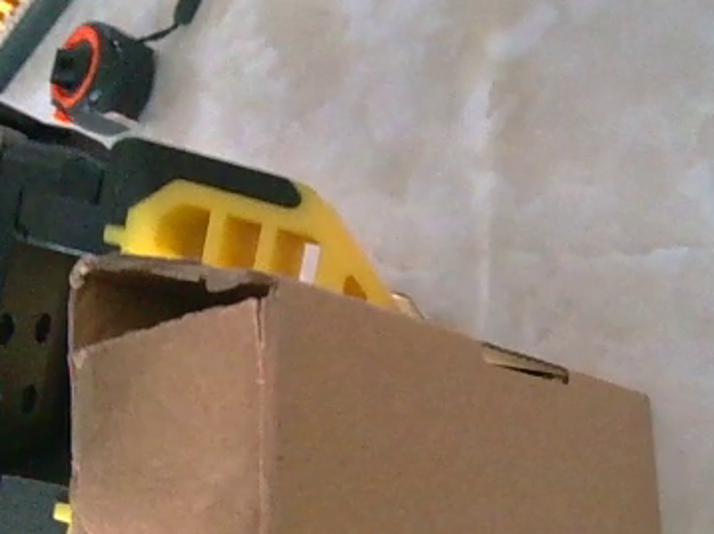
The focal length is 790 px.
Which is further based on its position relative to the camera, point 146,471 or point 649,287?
point 649,287

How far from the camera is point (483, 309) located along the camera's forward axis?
0.259 metres

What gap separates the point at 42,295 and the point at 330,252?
0.063 meters

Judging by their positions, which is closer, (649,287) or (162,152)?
(162,152)

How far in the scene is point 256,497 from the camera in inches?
3.43

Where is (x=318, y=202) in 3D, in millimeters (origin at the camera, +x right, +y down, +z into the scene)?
(-8, -13, 166)

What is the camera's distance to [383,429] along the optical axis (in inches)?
4.31

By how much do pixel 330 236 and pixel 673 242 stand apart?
112mm

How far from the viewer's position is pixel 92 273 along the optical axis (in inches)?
4.72

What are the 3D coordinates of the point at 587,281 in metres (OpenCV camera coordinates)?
(0.069, 0.005, 0.238)

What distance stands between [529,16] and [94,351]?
0.212m

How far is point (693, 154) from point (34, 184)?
0.175 m

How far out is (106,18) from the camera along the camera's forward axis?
46.8 cm

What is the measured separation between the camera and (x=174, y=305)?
118 mm

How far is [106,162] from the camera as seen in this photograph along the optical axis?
0.521 feet

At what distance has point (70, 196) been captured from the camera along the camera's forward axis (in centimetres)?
15.7

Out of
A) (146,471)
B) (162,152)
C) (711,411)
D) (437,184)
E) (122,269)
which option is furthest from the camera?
(437,184)

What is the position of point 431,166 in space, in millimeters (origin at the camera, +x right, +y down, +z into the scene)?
(27, -36, 286)

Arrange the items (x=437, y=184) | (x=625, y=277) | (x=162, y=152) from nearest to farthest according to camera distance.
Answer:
(x=162, y=152)
(x=625, y=277)
(x=437, y=184)

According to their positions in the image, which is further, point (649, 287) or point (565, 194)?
point (565, 194)

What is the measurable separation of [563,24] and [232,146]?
161 mm

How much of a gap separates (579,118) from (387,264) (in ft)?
0.270

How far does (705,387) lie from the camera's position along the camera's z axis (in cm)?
21.0
